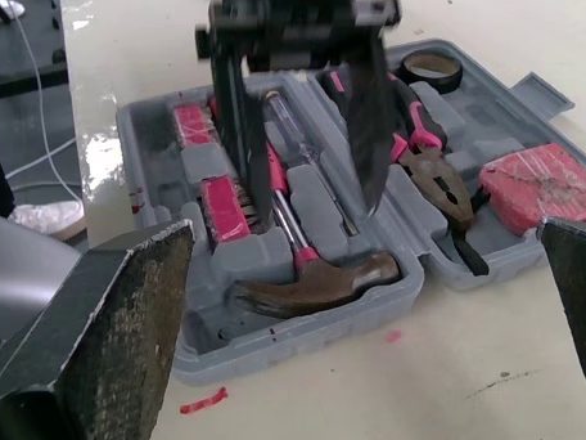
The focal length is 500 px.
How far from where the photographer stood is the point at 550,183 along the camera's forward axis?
0.266 meters

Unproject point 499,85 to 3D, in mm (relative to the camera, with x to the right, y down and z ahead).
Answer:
(139, -91, 328)

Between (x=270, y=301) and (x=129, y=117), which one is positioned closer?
(x=270, y=301)

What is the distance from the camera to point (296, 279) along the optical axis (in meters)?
0.247

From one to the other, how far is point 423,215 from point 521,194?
0.055 meters

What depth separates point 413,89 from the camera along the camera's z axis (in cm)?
33.6

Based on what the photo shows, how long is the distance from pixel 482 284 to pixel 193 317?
0.459 feet

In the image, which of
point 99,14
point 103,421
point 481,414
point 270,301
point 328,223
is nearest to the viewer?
point 103,421

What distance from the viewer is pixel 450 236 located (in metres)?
0.258

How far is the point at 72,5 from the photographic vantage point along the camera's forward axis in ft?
1.600

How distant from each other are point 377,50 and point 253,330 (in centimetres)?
13.3

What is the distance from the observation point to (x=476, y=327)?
23.2 centimetres

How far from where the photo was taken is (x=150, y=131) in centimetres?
33.0

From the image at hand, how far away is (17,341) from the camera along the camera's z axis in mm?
62

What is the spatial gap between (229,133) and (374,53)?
6.9cm

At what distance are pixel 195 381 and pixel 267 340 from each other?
0.034m

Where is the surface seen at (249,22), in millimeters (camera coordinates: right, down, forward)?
(-16, -74, 186)

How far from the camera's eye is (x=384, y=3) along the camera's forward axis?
194 millimetres

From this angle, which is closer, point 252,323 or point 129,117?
point 252,323

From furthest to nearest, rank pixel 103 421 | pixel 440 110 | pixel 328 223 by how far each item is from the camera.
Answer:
pixel 440 110, pixel 328 223, pixel 103 421

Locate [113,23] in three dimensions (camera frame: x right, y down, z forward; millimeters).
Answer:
(-163, -178, 457)

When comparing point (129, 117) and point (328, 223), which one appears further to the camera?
point (129, 117)

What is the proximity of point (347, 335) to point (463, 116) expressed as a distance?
0.584ft
